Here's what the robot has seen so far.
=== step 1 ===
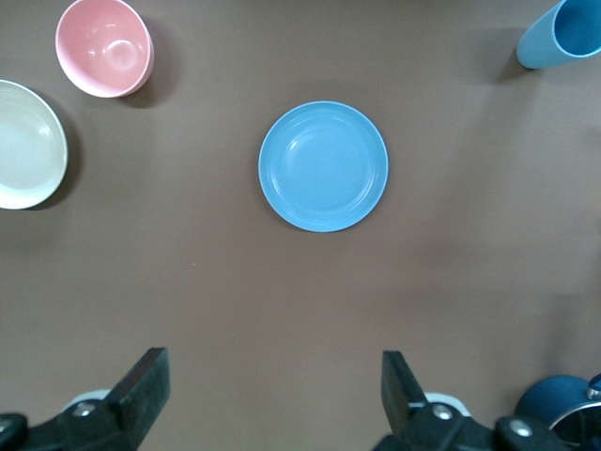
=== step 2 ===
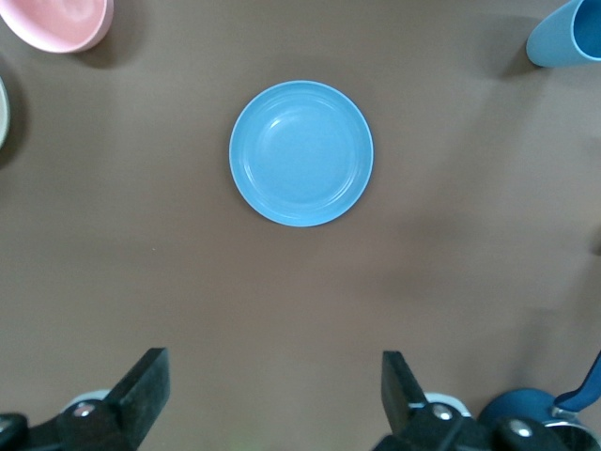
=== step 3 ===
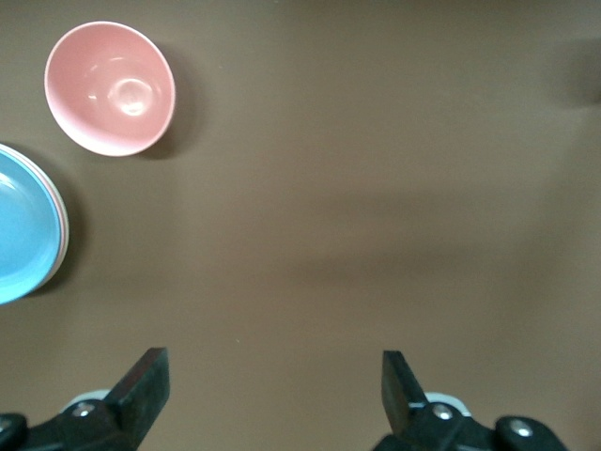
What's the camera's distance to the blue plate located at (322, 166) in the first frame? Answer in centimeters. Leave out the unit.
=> 57.6
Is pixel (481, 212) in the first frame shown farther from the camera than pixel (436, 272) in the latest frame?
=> Yes
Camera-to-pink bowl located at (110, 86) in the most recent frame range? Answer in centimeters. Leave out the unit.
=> 42.1
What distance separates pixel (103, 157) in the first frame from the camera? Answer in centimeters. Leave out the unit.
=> 59.2
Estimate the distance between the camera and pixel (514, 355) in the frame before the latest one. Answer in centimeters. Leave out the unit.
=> 60.3
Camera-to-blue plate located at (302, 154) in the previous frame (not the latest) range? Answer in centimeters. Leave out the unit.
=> 52.0
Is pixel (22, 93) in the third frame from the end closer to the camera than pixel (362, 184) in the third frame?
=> No
